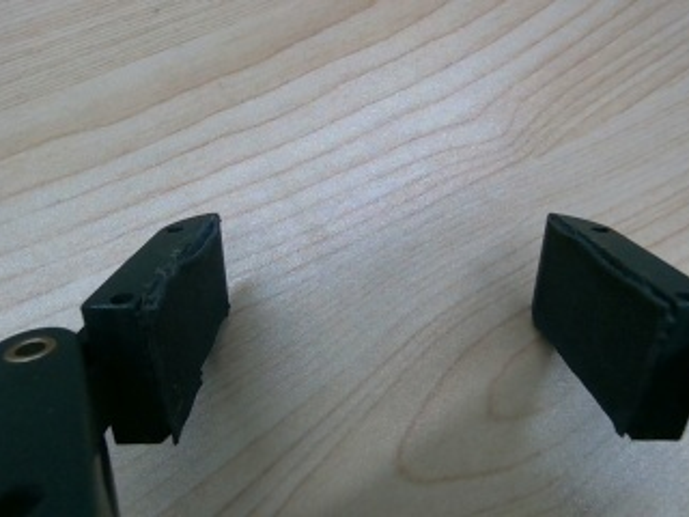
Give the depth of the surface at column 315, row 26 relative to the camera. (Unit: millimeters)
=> 143 mm
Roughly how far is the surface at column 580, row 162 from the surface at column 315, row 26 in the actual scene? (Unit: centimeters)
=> 8.7 cm
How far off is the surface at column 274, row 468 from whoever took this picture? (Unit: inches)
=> 3.5 in
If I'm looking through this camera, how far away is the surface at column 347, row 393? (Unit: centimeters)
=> 9.6 cm
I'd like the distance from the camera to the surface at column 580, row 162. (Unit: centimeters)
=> 12.1 cm
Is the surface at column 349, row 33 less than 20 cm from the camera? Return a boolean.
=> True
